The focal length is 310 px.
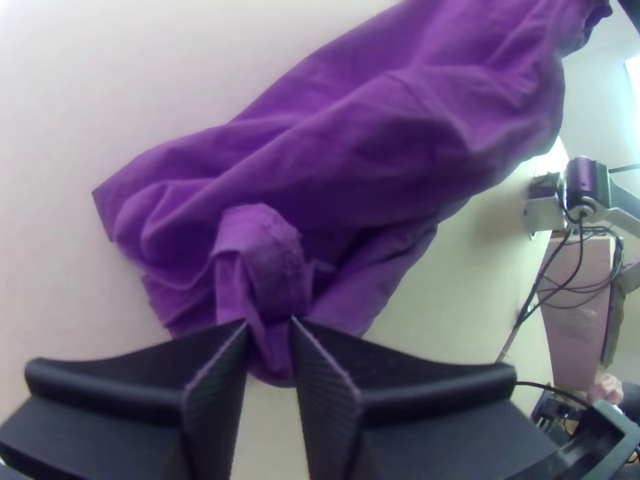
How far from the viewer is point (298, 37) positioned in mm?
250

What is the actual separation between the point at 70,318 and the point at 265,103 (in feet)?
0.710

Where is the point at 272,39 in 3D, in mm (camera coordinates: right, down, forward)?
(-36, -187, 239)

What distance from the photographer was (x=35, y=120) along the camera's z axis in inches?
6.02

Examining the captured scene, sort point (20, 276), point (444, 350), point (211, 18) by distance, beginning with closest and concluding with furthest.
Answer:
1. point (20, 276)
2. point (211, 18)
3. point (444, 350)

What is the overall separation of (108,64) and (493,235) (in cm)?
44.7

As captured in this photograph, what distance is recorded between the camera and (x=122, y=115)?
0.186m

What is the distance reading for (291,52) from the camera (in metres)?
0.246

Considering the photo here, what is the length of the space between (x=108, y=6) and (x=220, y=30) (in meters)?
0.121

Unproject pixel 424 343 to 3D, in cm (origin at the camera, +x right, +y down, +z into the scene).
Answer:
(11.0, 10.4, 29.0)

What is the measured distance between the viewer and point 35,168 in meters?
0.155

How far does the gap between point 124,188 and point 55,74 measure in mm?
145

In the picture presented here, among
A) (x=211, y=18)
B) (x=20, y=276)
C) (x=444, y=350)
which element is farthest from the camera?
(x=444, y=350)

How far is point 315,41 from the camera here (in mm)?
257

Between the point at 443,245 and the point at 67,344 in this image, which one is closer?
the point at 67,344

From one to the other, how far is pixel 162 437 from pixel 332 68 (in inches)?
8.89

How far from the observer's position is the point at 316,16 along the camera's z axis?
260 mm

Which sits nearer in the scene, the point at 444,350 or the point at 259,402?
the point at 259,402

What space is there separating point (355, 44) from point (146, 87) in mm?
165

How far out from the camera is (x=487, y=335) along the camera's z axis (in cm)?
33.7

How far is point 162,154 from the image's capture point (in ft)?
0.556

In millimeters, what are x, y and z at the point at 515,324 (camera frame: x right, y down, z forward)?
(288, 117, 368)

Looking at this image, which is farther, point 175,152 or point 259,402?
point 259,402
